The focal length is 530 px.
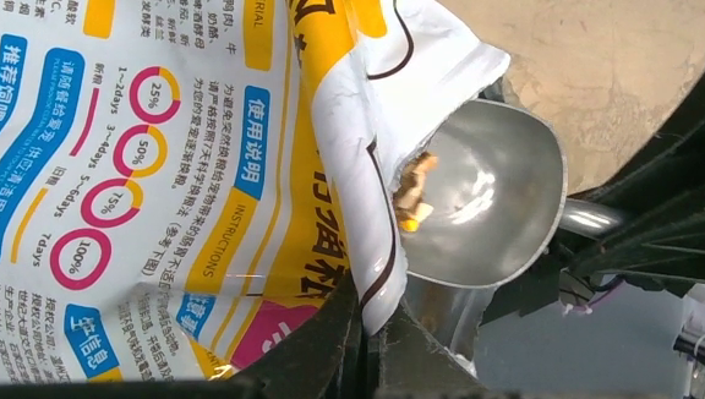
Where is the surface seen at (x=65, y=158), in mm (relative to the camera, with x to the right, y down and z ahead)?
(-86, -12, 166)

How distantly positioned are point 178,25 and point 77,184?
2.23 inches

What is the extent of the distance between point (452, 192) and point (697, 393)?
0.898 m

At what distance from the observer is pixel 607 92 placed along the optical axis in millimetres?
586

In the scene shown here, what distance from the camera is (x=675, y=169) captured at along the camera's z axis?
0.854 ft

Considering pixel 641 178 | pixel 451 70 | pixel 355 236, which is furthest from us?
pixel 641 178

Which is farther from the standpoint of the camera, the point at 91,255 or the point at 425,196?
the point at 425,196

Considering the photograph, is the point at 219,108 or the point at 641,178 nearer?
the point at 219,108

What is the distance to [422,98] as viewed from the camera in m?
0.151

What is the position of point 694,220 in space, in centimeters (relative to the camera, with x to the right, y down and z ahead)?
(16.3, 1.0, 23.6)

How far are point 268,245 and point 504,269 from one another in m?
0.107

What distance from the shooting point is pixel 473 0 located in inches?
18.15

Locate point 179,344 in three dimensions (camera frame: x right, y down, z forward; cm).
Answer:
(-5.1, 4.3, 16.1)

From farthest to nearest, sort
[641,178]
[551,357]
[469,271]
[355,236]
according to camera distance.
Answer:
1. [551,357]
2. [641,178]
3. [469,271]
4. [355,236]

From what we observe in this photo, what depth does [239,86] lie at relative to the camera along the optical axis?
16.2 cm

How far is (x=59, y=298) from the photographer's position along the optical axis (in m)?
0.160

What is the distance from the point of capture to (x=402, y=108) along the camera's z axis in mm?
147

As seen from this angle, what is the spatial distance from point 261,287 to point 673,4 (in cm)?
67.9

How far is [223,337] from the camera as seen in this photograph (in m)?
0.160

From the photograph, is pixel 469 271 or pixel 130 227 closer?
pixel 130 227

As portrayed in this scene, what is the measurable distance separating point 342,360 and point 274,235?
81 millimetres

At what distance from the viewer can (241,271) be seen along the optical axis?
0.532ft

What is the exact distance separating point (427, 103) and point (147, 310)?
10.3 cm
